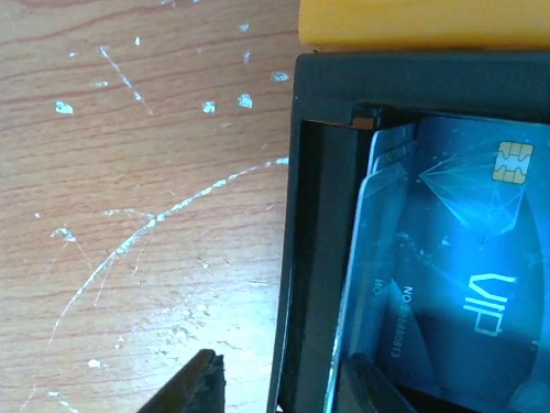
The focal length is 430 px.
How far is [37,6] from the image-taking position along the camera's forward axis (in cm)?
14.4

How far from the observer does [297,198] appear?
109 mm

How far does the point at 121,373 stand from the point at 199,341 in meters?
0.039

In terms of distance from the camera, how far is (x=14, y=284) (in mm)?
172

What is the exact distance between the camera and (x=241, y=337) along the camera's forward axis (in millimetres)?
163

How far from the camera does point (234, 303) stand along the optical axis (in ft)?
0.525

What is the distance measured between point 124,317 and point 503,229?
5.42 inches

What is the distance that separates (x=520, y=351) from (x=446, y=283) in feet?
0.094

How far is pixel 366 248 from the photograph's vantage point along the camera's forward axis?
10.4 centimetres

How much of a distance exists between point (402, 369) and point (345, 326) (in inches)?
2.14

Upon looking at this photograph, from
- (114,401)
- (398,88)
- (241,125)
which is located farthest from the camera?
(114,401)

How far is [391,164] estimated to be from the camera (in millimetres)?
109

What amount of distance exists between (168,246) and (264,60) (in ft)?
0.240

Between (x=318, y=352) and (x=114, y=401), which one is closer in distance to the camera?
(x=318, y=352)

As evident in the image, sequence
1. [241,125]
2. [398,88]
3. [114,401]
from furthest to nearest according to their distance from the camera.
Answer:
[114,401] > [241,125] > [398,88]

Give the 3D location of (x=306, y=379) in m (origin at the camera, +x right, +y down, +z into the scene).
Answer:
(0.009, 0.048, 0.118)

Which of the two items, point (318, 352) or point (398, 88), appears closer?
point (398, 88)

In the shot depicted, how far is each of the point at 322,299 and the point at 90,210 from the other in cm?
9.8

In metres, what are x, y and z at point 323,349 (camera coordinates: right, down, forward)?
(0.013, 0.037, 0.109)

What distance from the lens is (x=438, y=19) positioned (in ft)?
0.241

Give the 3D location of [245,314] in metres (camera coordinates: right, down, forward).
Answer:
(-0.011, 0.040, 0.160)

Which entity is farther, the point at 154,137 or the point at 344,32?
the point at 154,137

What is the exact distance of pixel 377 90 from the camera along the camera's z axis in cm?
8.3
